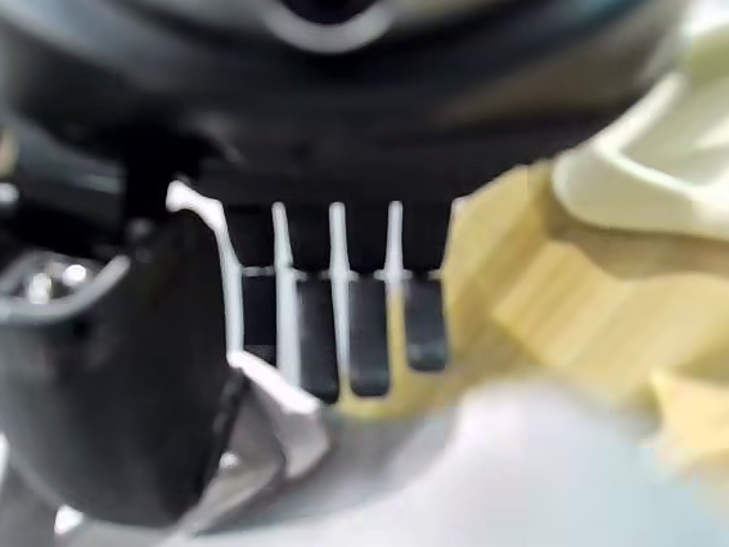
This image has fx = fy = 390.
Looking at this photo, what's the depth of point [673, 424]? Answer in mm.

153 mm

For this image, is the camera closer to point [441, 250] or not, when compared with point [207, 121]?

no

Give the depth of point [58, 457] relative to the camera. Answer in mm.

66 mm

